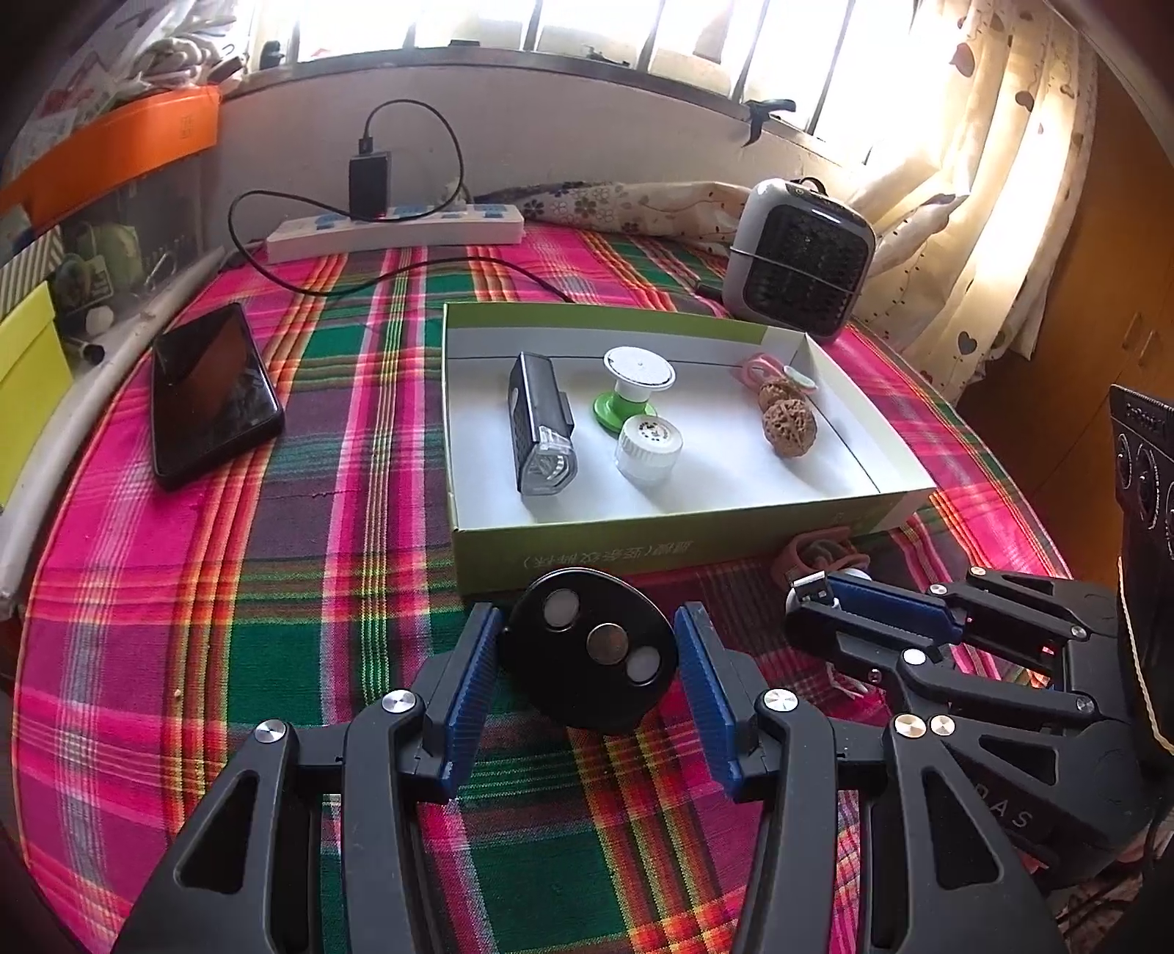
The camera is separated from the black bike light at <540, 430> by 0.166 m.
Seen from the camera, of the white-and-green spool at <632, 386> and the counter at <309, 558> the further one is the white-and-green spool.
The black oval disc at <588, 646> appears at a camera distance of 0.111 m.
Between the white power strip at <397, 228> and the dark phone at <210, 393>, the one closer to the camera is the dark phone.
